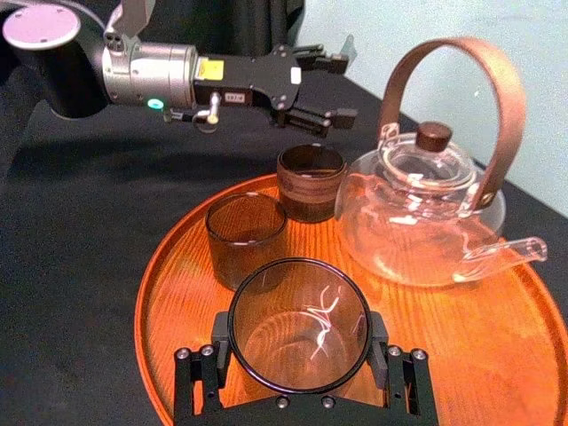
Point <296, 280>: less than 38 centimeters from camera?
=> Yes
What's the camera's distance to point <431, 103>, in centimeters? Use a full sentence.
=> Relative to the camera, point <431, 103> sits at a depth of 55.0 centimeters.
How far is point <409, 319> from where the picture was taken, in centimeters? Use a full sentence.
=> Seen from the camera, point <409, 319> lies at a depth of 27.9 centimeters.
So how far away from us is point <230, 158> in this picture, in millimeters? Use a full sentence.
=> Point <230, 158> is at a depth of 481 millimeters.
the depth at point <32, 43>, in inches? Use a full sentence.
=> In this image, the depth of point <32, 43> is roughly 10.8 inches.
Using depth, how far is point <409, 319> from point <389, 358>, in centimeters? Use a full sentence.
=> Point <409, 319> and point <389, 358> sit about 13.9 centimeters from each other.
